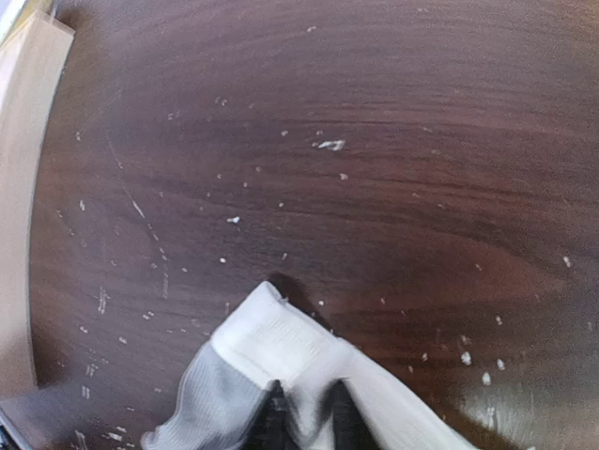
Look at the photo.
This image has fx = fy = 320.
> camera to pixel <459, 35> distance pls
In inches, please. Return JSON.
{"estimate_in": 4.1}
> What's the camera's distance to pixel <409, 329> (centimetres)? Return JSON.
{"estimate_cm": 10.6}
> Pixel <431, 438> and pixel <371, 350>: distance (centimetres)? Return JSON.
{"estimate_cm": 4.4}
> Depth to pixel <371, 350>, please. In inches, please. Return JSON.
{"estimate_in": 4.3}
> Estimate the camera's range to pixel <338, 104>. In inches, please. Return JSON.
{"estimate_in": 4.8}
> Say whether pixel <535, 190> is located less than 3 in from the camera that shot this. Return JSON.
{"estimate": false}
